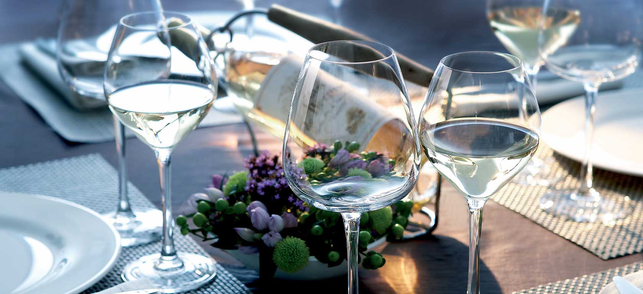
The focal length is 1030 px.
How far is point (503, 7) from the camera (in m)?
1.240
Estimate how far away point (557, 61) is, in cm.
104.6
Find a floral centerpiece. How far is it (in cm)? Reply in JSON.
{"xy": [288, 217], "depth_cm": 84.5}
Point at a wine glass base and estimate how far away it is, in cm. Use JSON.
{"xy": [584, 206], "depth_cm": 100.7}
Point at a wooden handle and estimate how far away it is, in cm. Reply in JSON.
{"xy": [340, 33], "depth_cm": 102.0}
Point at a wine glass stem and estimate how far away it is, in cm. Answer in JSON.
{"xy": [167, 219], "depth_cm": 87.5}
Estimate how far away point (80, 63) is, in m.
1.029
